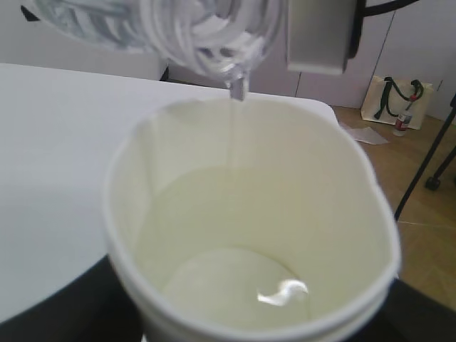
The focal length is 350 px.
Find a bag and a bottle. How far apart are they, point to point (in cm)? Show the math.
Bag: pixel (387, 97), depth ≈ 208.3 cm
Bottle: pixel (404, 117), depth ≈ 204.4 cm
Difference in the image plane ≈ 14.7 cm
Depth difference = 208.3 - 204.4 = 3.9 cm
Distance = √(difference in the image plane² + depth difference²) = √(14.7² + 3.9²) = 15.2 cm
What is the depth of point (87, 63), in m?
1.037
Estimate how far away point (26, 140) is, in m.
0.352
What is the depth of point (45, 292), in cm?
22.1
